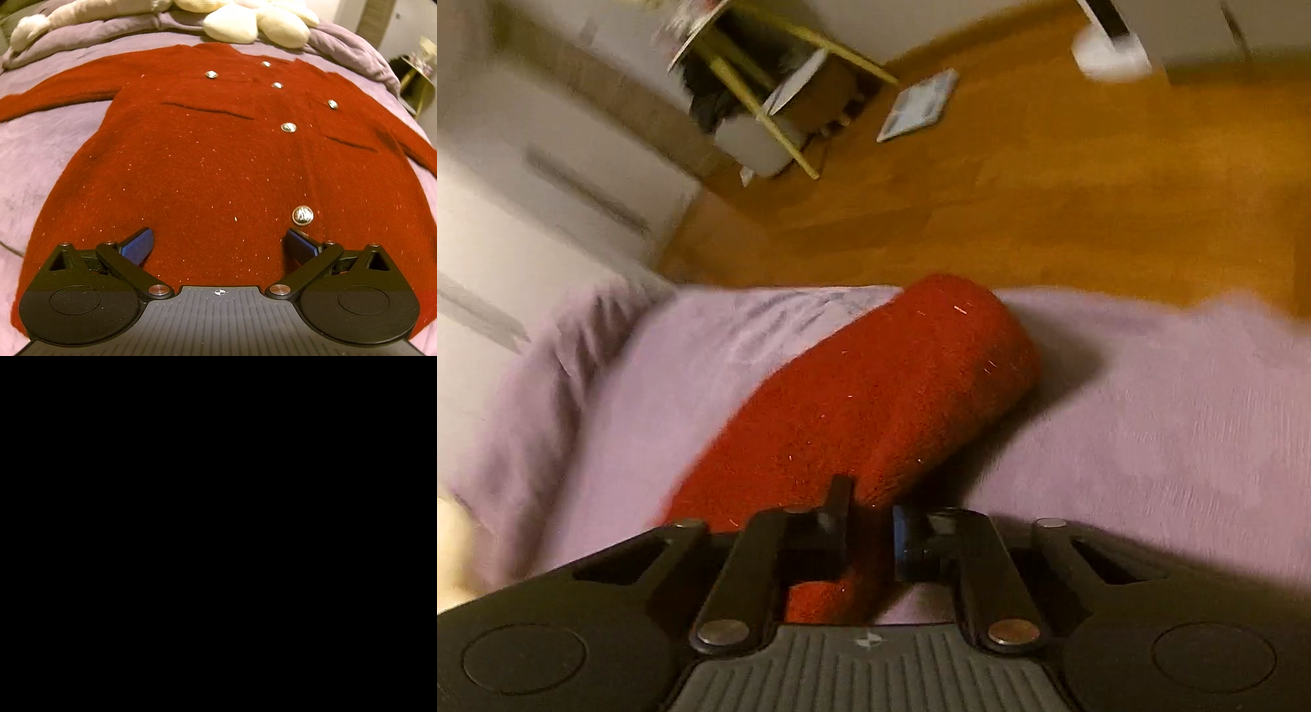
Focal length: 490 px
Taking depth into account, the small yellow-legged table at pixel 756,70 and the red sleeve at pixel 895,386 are 1.90 m apart.
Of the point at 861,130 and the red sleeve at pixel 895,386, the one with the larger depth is the point at 861,130.
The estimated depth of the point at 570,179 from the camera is 2.85 m.
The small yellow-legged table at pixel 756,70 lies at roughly 1.62 m from the camera.
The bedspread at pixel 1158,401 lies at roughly 0.11 m from the camera.
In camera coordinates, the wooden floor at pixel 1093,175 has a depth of 0.85 m.
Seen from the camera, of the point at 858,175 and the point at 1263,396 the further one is the point at 858,175.
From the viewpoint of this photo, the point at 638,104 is 2.61 m away.
